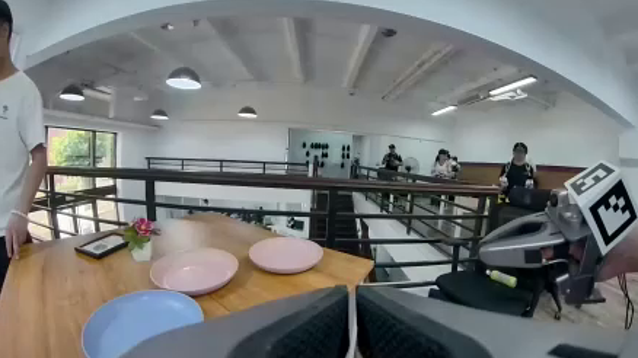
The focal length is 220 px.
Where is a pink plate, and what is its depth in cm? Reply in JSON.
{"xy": [274, 253], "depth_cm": 71.4}
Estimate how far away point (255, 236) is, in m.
0.88
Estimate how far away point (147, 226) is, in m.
0.53
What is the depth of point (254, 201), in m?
5.24
